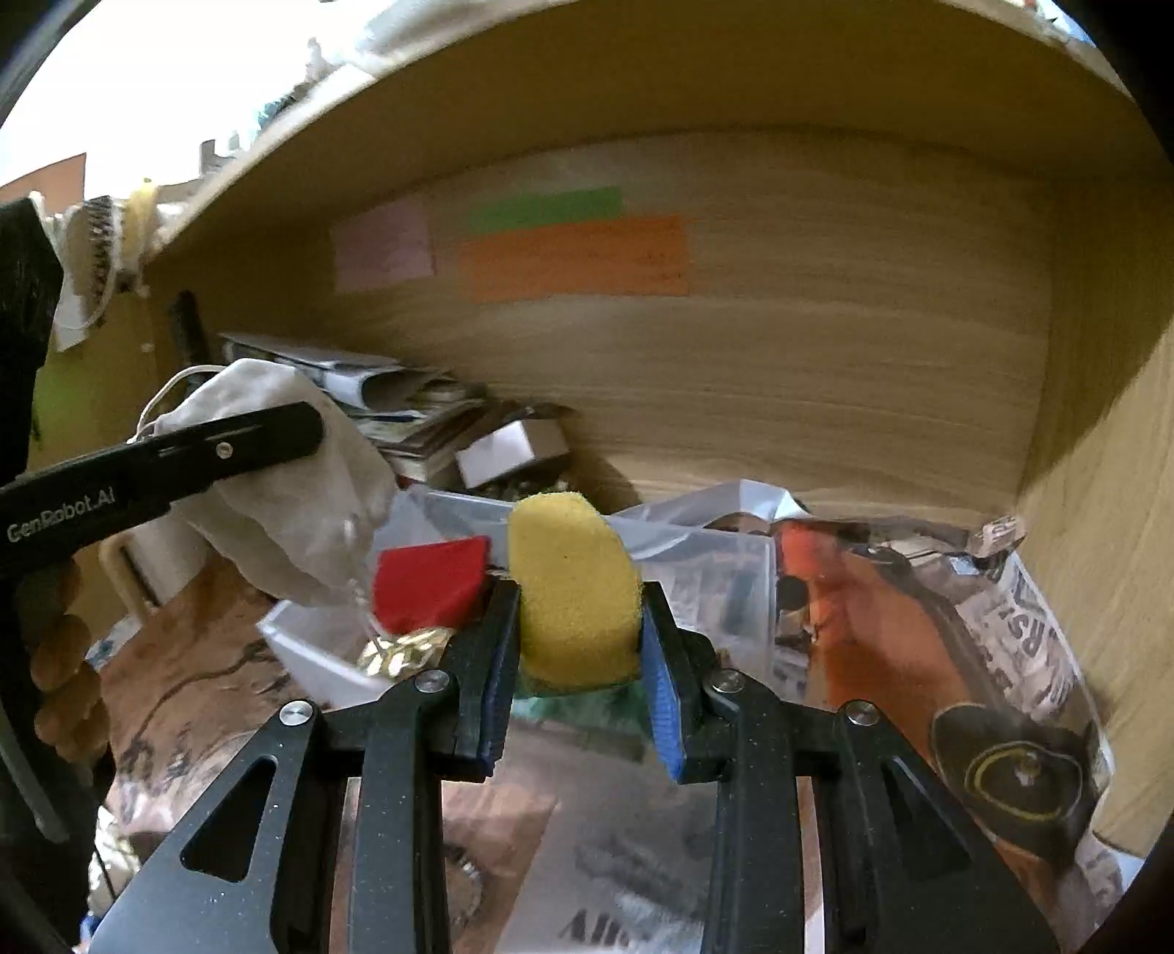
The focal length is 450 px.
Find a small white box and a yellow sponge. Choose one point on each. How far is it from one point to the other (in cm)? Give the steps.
Small white box: at (527, 442), depth ≈ 35.2 cm
Yellow sponge: at (577, 577), depth ≈ 11.6 cm
Gap across the image ≈ 7.0 cm
Depth gap = 35.2 − 11.6 = 23.6 cm
Distance = √(gap across the image² + depth gap²) = √(7.0² + 23.6²) = 24.6 cm
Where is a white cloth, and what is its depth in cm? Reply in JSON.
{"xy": [279, 521], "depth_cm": 12.0}
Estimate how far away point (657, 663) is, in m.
0.09
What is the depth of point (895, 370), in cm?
27.2
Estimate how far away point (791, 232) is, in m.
0.26
